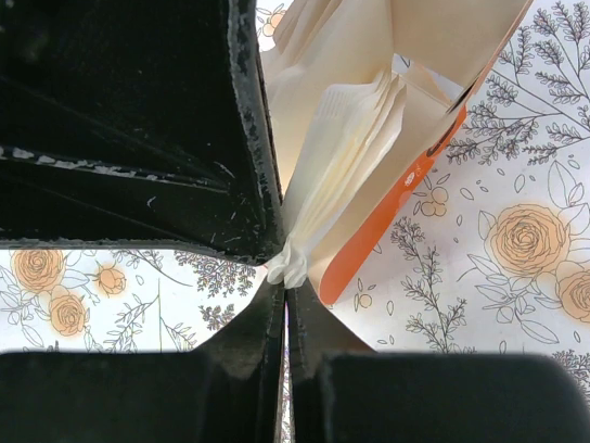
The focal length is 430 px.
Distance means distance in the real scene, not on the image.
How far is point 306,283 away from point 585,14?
22.5 centimetres

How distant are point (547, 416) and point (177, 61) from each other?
0.063 m

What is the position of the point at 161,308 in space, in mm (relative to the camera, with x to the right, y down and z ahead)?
(-84, 55, 265)

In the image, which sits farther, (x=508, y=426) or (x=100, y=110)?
(x=100, y=110)

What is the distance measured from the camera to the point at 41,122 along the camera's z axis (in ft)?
0.212

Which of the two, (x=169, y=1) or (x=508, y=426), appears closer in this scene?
(x=508, y=426)

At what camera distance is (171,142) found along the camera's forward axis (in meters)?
0.078

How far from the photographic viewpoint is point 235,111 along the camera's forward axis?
0.074 meters

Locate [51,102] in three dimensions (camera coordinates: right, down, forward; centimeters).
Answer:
(-3.8, -1.9, 6.6)

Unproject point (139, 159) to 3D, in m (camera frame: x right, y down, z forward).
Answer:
(-0.029, -0.011, 0.077)

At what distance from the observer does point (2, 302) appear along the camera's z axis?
28.6 centimetres

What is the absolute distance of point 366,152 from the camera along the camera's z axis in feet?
0.410

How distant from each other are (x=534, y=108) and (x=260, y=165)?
0.205 metres

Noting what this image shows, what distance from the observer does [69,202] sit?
8.4 centimetres

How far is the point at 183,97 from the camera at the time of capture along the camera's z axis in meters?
0.071

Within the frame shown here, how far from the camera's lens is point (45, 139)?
0.213ft

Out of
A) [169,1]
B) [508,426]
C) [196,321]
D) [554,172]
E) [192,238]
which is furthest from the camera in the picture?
[196,321]

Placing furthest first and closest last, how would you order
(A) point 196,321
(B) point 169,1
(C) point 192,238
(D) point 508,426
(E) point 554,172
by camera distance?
(A) point 196,321
(E) point 554,172
(C) point 192,238
(B) point 169,1
(D) point 508,426

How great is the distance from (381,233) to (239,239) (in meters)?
0.143

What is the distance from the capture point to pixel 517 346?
0.745 ft

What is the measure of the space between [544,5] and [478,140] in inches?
3.19

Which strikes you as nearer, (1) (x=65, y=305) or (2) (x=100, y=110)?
(2) (x=100, y=110)

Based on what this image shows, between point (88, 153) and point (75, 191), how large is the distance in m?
0.017
